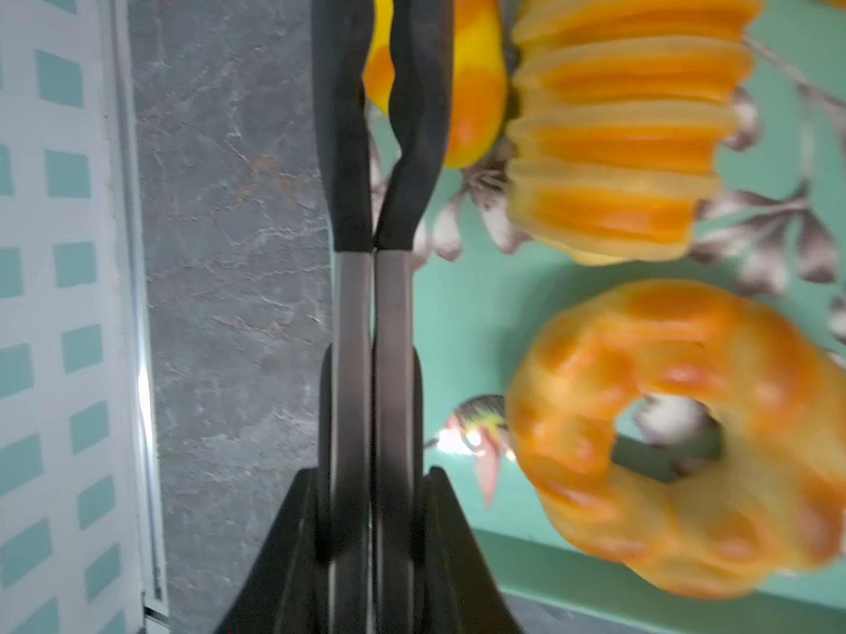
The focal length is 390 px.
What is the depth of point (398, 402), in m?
0.07
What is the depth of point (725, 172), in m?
0.14
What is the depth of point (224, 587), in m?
0.26
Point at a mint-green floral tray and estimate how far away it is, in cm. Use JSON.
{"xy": [811, 236], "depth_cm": 13.2}
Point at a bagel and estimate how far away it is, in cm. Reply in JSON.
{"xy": [748, 520], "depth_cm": 13.2}
